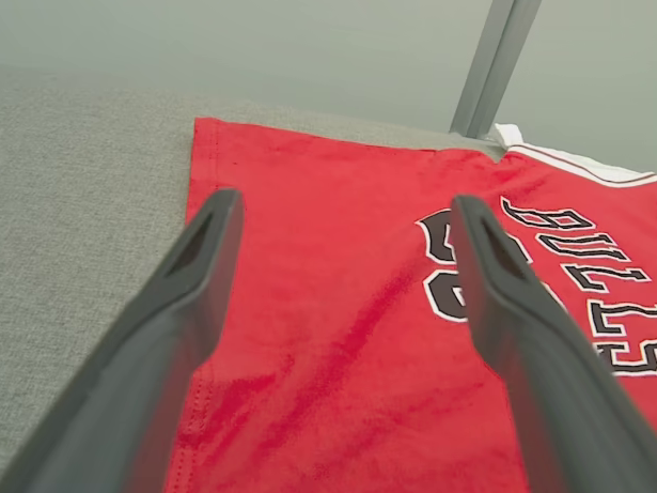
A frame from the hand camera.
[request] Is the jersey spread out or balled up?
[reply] The jersey is spread out, with some wrinkles.
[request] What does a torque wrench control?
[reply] How tightly a fastener is turned
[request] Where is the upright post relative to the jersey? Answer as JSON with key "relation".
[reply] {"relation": "behind"}
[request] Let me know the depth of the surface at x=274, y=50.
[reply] 0.767 metres
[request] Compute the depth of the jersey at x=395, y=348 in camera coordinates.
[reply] 0.246 metres
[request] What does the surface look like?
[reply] Grey textured fabric
